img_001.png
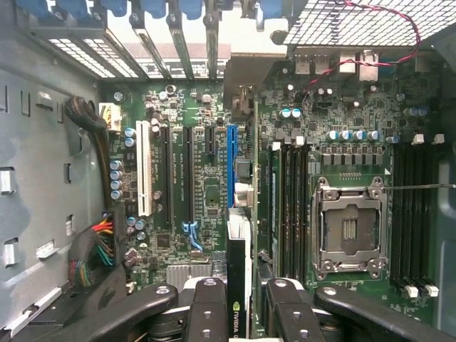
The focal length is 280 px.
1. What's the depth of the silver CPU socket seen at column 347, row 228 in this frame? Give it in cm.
approximately 28 centimetres
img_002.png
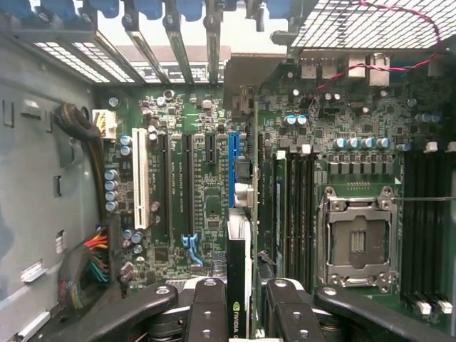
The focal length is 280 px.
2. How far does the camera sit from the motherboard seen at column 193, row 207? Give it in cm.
approximately 25 centimetres
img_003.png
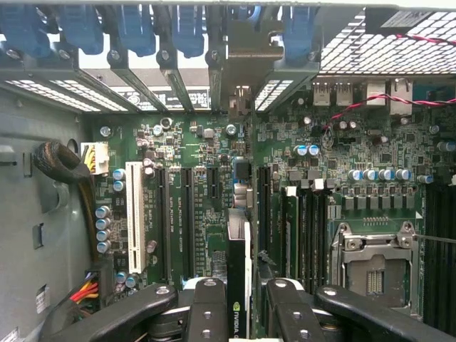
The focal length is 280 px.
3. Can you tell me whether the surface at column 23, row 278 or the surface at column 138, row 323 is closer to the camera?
the surface at column 138, row 323
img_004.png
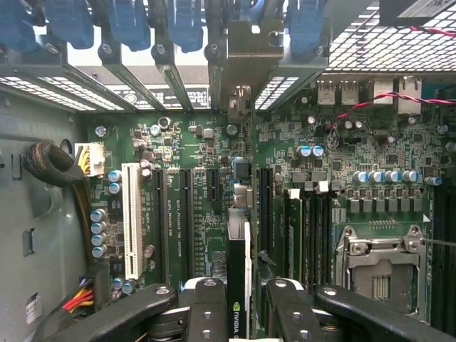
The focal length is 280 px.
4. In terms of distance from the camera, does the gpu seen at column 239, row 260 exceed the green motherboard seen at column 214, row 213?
nope
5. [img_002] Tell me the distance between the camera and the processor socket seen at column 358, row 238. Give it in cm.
approximately 26 centimetres
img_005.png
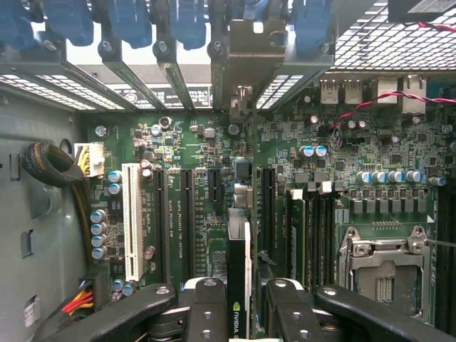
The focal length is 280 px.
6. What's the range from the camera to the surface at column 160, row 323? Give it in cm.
approximately 9 centimetres
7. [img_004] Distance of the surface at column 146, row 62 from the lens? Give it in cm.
approximately 11 centimetres
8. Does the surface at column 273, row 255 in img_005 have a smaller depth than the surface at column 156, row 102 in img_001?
yep
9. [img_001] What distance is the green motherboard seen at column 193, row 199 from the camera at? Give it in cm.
approximately 26 centimetres
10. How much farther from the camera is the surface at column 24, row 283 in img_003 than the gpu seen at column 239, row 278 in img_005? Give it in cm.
3 centimetres
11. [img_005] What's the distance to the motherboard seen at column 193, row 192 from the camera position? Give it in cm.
approximately 21 centimetres
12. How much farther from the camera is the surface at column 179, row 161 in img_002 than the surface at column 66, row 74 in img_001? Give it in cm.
5 centimetres
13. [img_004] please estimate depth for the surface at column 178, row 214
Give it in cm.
approximately 22 centimetres
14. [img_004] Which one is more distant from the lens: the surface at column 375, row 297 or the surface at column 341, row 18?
the surface at column 375, row 297
